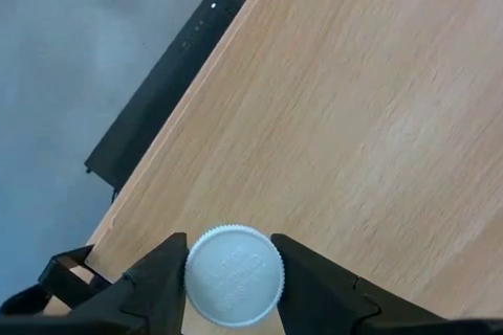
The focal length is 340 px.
The left-right offset of the white-capped medicine bottle with respect to the end effector is 0.3cm left.
The white-capped medicine bottle has a depth from the camera of 8.7cm.
